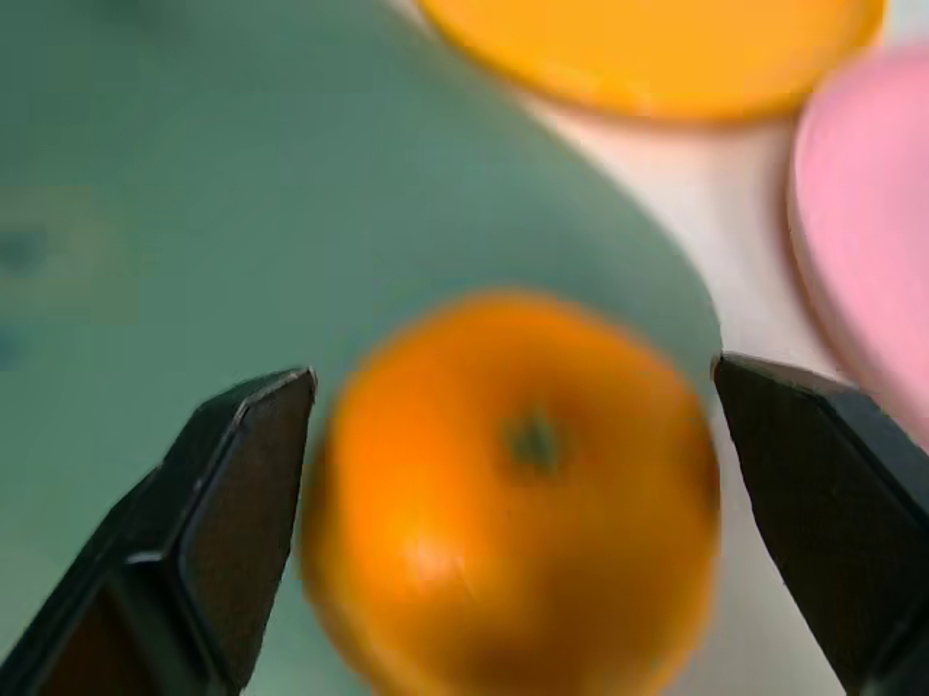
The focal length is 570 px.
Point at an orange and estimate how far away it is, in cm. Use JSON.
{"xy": [511, 535], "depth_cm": 8.2}
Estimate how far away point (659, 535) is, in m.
0.081
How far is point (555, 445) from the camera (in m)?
0.084
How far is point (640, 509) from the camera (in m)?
0.082
